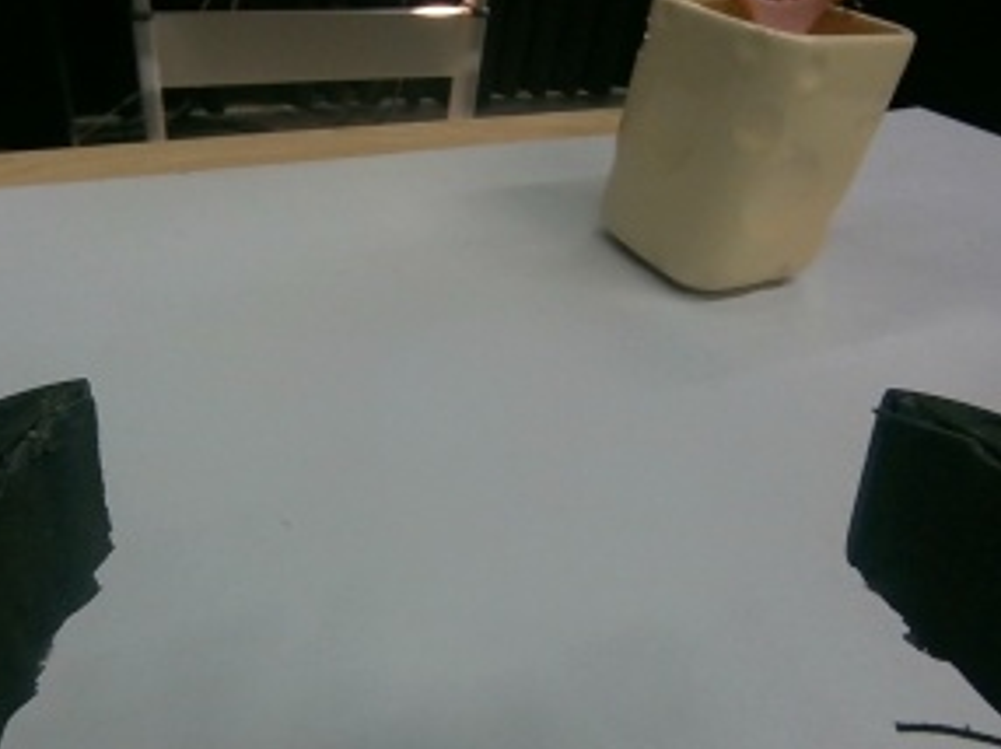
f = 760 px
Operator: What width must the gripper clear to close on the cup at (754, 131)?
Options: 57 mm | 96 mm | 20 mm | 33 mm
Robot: 96 mm
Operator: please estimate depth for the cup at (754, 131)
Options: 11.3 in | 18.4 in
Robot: 11.3 in
